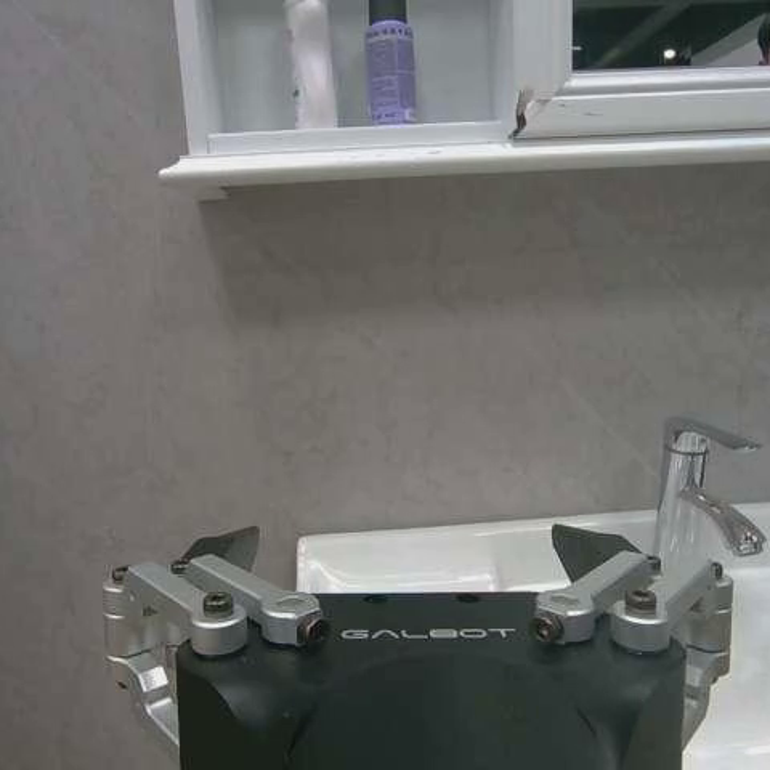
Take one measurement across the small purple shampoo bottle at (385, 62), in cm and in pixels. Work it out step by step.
True size ≈ 4.3 cm
Edges: (366, 63), (414, 61)
Apparent size = √((414 − 366)² + (63 − 61)²) = 48 px
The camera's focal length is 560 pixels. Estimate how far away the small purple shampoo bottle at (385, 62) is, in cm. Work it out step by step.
Depth = focal length × true size / apparent size = 560 × 4.3 / 48 = 50.2 cm
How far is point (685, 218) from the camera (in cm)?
58.2
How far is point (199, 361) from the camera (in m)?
0.583
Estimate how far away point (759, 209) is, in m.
0.584
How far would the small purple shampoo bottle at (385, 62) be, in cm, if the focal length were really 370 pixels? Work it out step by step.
Depth = focal length × true size / apparent size = 370 × 4.3 / 48 = 33.1 cm
